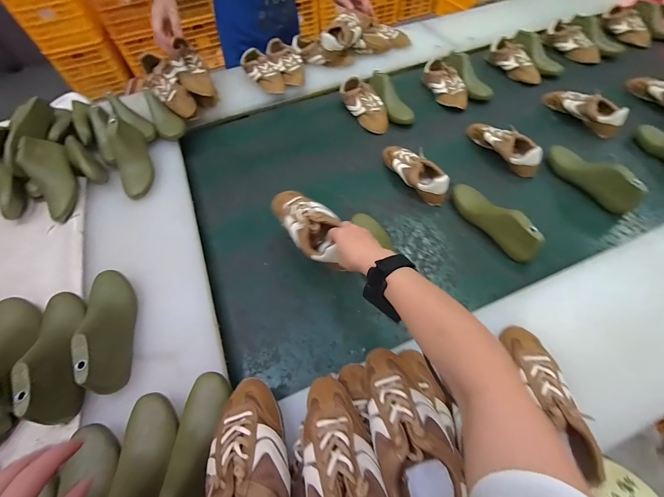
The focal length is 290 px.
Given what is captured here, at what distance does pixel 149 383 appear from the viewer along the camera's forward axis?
482 mm

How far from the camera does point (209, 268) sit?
0.635 meters

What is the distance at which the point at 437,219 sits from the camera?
0.692m

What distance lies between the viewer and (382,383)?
392mm

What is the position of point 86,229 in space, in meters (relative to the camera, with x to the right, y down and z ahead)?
(-0.553, -0.042, 0.647)

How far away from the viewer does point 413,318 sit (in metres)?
0.326

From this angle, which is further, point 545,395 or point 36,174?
point 36,174

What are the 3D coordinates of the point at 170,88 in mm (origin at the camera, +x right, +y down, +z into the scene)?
(-466, -464, 830)

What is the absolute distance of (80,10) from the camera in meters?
1.861

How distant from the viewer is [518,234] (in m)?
0.582

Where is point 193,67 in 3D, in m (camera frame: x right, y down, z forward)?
(-0.399, -0.522, 0.827)

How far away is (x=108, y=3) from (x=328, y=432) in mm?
2899

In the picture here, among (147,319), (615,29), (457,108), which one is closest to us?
(147,319)

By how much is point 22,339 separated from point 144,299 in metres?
0.184

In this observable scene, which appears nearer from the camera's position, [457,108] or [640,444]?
[640,444]

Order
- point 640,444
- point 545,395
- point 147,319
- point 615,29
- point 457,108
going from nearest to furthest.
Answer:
point 545,395 → point 147,319 → point 640,444 → point 457,108 → point 615,29

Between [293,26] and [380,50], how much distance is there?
1.256 ft

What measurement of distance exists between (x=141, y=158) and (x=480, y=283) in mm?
873

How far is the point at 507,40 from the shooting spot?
1.017 metres

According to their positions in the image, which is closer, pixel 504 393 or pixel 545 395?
pixel 504 393

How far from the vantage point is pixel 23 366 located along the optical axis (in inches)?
16.47

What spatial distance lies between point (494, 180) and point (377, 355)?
60.0cm

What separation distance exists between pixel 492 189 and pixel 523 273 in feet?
0.851
